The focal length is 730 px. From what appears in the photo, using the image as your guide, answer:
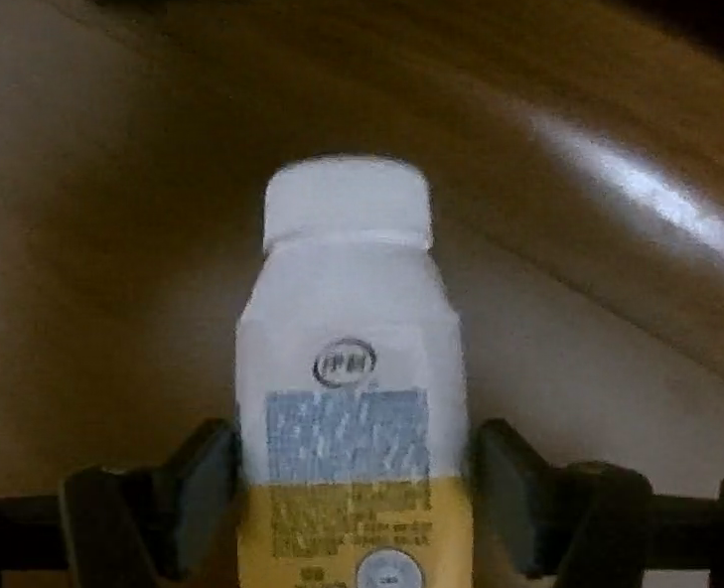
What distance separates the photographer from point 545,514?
9.9 cm

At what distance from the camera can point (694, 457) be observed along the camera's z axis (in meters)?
0.199

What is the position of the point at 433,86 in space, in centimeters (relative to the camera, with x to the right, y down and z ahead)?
(2.2, -6.4, 22.5)

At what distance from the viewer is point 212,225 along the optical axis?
0.223 meters

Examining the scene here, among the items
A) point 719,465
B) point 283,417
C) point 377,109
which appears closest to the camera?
point 283,417

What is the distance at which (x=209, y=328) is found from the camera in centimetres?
21.8

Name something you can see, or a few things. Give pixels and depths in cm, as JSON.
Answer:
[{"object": "white-and-yellow drink bottle", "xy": [352, 382], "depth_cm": 13.2}]

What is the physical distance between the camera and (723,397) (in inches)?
7.91

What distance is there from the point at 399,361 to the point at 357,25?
0.140 meters

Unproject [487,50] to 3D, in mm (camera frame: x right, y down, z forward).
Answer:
(40, -77, 225)

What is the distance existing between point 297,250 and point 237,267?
2.97 inches

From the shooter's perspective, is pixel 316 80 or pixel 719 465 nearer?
pixel 719 465

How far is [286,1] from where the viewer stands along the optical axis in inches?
9.26

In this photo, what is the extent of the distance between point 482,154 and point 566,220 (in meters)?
0.032

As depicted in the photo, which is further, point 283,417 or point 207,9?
point 207,9

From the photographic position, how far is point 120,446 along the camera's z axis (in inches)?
8.49

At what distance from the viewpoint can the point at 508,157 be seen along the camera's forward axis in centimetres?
21.9

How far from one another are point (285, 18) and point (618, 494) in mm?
195
